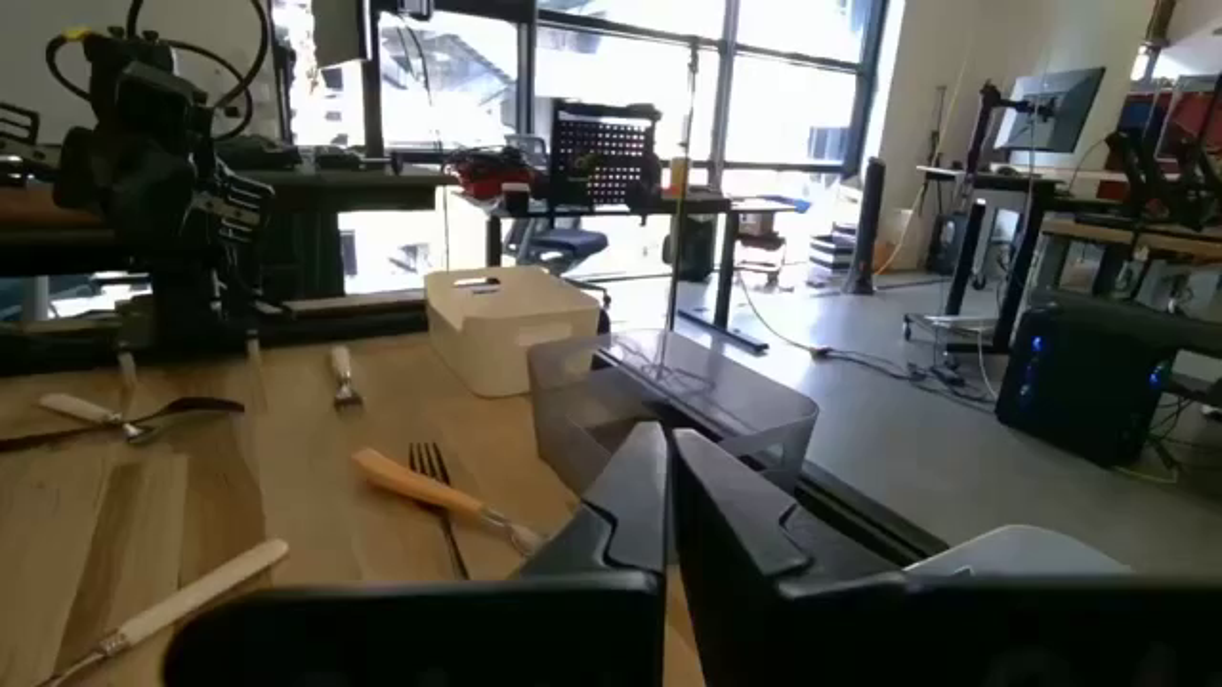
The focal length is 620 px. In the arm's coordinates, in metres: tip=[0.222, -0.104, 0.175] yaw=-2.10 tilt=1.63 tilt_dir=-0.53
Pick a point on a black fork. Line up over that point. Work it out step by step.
Black fork: at (426, 460)
Going straight down, the gripper lands: below the image
Offset right in the image ≈ -0.146 m
Offset up in the image ≈ 0.318 m
Image right, in the arm's axes = (cos(yaw), sin(yaw)) = (cos(-2.10), sin(-2.10)) = (-0.505, -0.863)
Image up, in the arm's axes = (-sin(yaw), cos(yaw)) = (0.863, -0.505)
Move = offset right × image right + offset up × image up = -0.146 × (-0.505, -0.863) + 0.318 × (0.863, -0.505) = (0.348, -0.035) m
Target = tip + move = (0.222, -0.104) + (0.348, -0.035) = (0.570, -0.139) m
Length of the move = √(0.348² + (-0.035)²) = 0.350 m
Lined up to begin with (within 0.02 m)? 0.350 ≥ 0.02, so no
